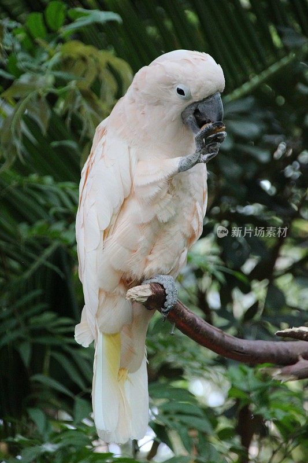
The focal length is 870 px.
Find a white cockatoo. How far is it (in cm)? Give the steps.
Location: (141, 220)
Edges: (98, 434), (179, 50)
Apparent size = sqrt((179 - 98)^2 + (434 - 50)^2) = 392 px
Actual size ≈ 46.2 cm
Distance = focal length * actual size / apparent size = 870 * 46.2 / 392 = 102.5 cm
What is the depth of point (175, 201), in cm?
102.9
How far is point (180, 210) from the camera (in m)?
1.04
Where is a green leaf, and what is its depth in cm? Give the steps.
Location: (89, 18)
Edges: (62, 27), (118, 14)
Apparent size = sqrt((118 - 62)^2 + (27 - 14)^2) = 57 px
Actual size ≈ 7.6 cm
Distance = focal length * actual size / apparent size = 870 * 7.6 / 57 = 116.0 cm
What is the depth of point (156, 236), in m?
1.03
